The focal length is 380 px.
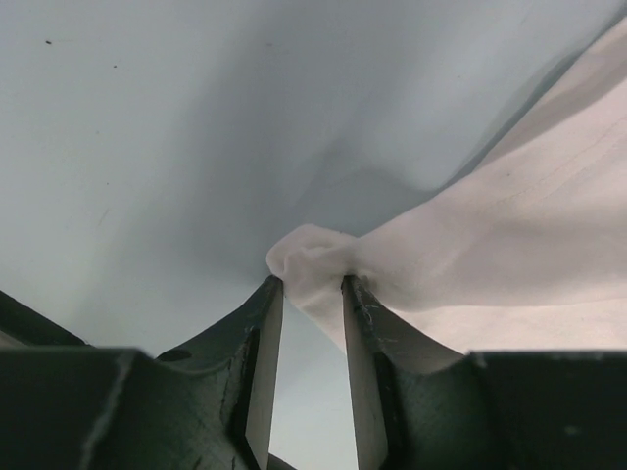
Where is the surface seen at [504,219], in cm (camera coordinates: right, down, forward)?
(6.8, -0.7, 13.8)

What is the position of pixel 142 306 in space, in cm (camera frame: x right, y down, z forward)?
(-7.2, 2.8, 15.7)

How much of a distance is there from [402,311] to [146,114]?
12.0 centimetres

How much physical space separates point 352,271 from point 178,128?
0.270ft

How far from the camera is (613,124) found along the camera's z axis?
12.5 cm

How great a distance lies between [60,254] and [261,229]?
0.08m

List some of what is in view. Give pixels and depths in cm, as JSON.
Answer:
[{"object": "white shirt", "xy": [490, 236], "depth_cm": 14.1}]

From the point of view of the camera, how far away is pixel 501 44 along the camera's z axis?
12.0 cm

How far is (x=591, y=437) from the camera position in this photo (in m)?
0.03

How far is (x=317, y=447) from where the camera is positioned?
0.19 metres

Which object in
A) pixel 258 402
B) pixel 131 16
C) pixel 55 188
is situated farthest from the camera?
pixel 55 188

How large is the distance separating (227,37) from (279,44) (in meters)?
0.02

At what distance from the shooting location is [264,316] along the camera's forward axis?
10.3 cm

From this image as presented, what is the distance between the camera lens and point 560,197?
134 mm

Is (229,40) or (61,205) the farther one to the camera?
(61,205)

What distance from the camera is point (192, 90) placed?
0.12 metres

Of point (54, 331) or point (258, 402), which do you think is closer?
point (258, 402)

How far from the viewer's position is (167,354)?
74 mm
